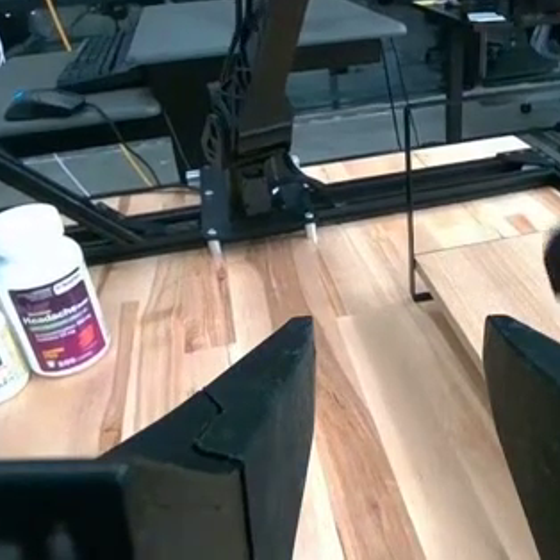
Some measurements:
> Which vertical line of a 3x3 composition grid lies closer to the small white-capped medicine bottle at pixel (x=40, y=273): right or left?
left
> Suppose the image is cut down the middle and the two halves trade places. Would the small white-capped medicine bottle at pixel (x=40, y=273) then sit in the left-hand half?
no
